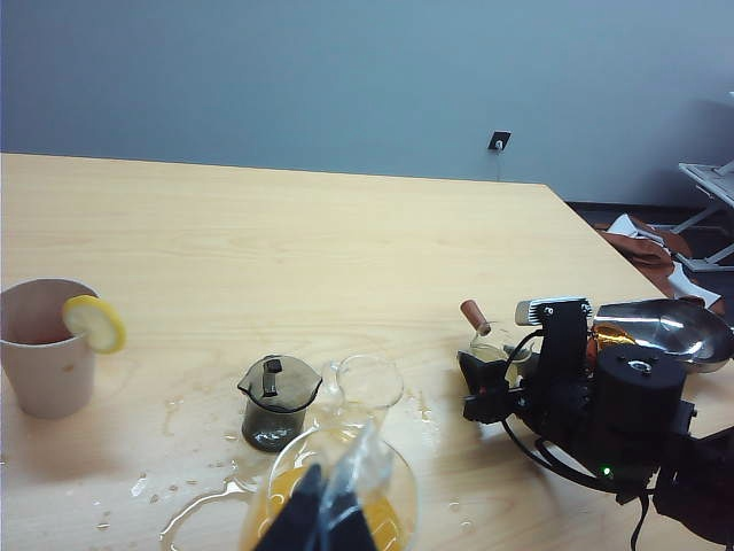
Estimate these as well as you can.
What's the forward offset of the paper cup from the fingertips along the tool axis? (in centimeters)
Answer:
22.6cm.
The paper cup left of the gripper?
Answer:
Yes.
